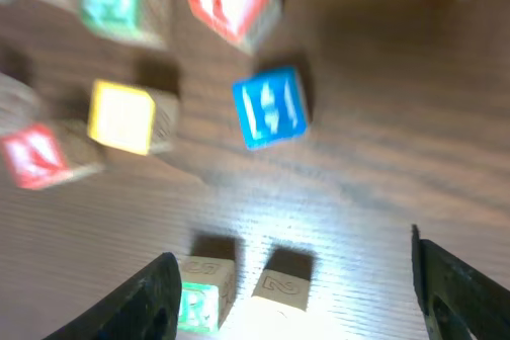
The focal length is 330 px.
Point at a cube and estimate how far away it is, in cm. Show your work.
Location: (133, 115)
Edges: (127, 149), (138, 88)
Apparent size = √((138 - 127)² + (149 - 88)²) = 62 px
Actual size ≈ 3.2 cm
Depth = focal length · actual size / apparent size = 330 · 3.2 / 62 = 17.0 cm
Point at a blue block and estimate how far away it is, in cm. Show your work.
Location: (269, 100)
Edges: (263, 74), (279, 141)
Apparent size = √((279 - 263)² + (141 - 74)²) = 69 px
Actual size ≈ 3.2 cm
Depth = focal length · actual size / apparent size = 330 · 3.2 / 69 = 15.3 cm
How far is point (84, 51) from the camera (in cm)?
19.7
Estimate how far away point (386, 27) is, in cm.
17.1
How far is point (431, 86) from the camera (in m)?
0.171
